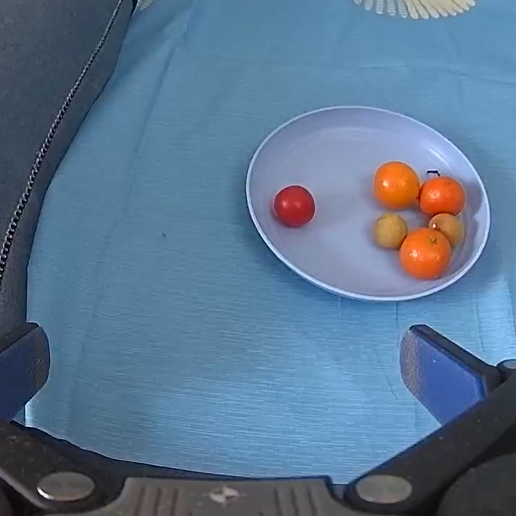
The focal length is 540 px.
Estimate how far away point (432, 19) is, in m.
0.597
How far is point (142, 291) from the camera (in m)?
0.381
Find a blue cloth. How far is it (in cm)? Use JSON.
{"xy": [192, 350], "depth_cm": 35.4}
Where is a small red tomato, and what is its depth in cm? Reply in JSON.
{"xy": [293, 206], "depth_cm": 40.3}
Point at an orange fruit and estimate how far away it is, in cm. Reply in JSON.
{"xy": [394, 183], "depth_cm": 40.5}
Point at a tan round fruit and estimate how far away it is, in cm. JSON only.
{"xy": [390, 229], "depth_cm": 38.7}
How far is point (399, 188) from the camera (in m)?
0.404
